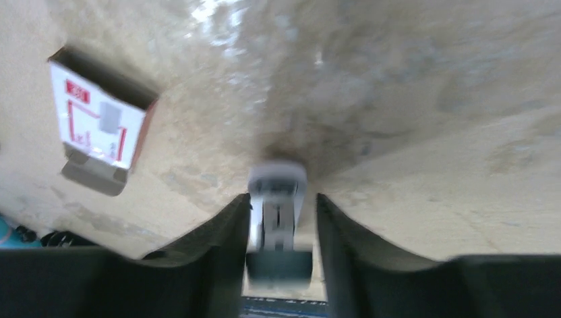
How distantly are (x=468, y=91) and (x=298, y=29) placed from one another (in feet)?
0.194

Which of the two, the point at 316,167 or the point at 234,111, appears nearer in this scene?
the point at 234,111

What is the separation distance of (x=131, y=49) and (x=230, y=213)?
0.074 metres

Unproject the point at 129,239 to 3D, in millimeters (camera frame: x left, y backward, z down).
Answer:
(192, -371, 102)

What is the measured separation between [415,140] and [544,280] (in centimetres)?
9.3

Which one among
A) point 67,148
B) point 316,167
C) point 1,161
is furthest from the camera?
point 1,161

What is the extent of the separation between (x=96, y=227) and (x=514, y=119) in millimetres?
413

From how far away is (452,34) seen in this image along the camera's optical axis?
0.082m

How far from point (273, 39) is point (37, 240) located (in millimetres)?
633

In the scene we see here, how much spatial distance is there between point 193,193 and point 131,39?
0.121m

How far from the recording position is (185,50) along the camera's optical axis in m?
0.109

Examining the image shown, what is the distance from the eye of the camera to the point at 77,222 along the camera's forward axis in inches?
14.26

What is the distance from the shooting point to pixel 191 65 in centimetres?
11.4

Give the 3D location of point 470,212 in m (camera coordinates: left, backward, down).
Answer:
(-0.099, -0.149, 0.028)

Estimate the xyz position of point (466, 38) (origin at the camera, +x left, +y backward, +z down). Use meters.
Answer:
(-0.053, -0.082, -0.034)

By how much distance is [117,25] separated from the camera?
107 mm

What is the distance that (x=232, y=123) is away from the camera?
0.136m

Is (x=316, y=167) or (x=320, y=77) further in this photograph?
(x=316, y=167)

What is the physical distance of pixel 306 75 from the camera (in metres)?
0.105

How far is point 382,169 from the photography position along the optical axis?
13.8 cm

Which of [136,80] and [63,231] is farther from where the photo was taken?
[63,231]

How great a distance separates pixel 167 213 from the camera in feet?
0.846

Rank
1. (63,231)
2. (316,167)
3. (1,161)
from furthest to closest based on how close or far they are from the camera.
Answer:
(63,231), (1,161), (316,167)
